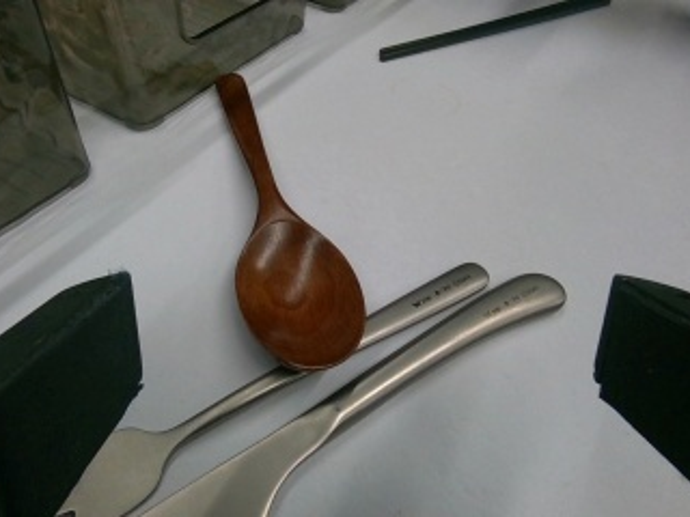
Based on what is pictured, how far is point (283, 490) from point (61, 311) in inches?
3.53

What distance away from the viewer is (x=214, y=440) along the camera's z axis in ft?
0.451

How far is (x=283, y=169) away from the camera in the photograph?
21.9cm

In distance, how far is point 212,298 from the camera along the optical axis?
0.169m

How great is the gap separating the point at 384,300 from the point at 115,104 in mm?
157

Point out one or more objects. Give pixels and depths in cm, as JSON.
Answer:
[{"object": "wooden spoon", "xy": [298, 285], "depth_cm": 15.6}, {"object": "steel fork", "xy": [255, 393], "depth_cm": 14.8}, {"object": "steel knife", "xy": [387, 378], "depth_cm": 15.5}]

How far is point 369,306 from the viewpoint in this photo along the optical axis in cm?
17.5

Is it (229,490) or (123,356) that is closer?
(123,356)

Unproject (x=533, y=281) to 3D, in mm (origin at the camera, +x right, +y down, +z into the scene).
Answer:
(74, 9, 187)

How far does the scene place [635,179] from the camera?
0.246m

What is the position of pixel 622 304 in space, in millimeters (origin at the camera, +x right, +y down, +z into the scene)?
(46, 8, 79)

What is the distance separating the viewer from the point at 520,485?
0.461 ft

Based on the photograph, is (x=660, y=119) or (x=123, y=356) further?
(x=660, y=119)

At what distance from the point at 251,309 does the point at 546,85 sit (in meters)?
0.251

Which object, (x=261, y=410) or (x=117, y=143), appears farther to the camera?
(x=117, y=143)

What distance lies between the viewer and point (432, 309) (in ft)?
0.575

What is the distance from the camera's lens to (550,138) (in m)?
0.262

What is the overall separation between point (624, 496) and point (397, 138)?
178 millimetres
